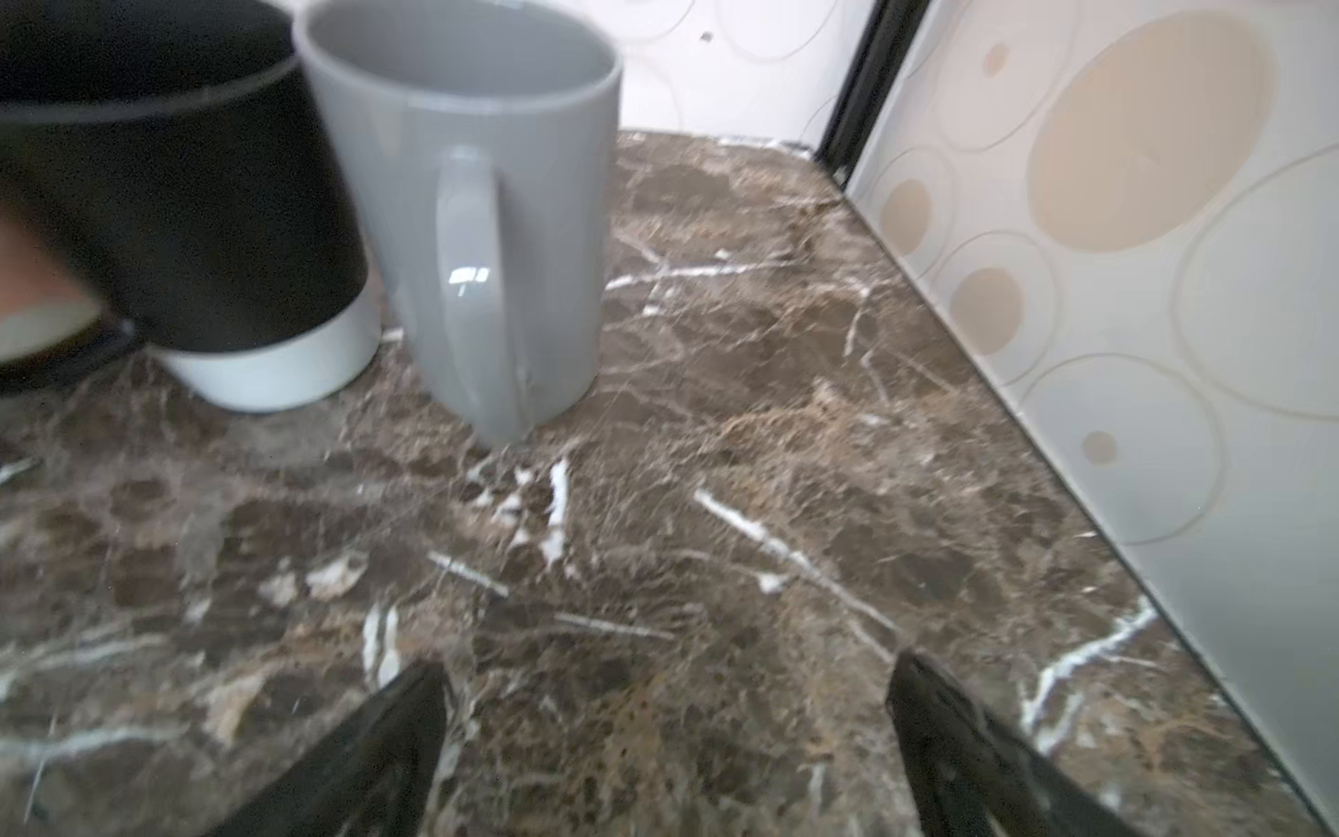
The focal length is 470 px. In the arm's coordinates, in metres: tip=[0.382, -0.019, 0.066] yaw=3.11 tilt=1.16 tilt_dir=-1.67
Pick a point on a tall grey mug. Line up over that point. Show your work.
Tall grey mug: at (471, 217)
Going straight down, the gripper lands at: (634, 727)
Error right in the picture: about -0.048 m
Error up in the picture: about 0.076 m
Picture right, in the arm's axes = (cos(yaw), sin(yaw)) = (cos(3.11), sin(3.11)) = (-1.000, 0.032)
Picture up, in the arm's axes = (-sin(yaw), cos(yaw)) = (-0.032, -1.000)
Move = error right * picture right + error up * picture up = -0.048 * (-1.000, 0.032) + 0.076 * (-0.032, -1.000) = (0.046, -0.078) m
New position = tip + move = (0.382, -0.019) + (0.046, -0.078) = (0.428, -0.097) m
Distance to move = sqrt(0.046^2 + (-0.078)^2) = 0.091 m
Lined up before the move (within 0.02 m)? 0.091 >= 0.02, so no
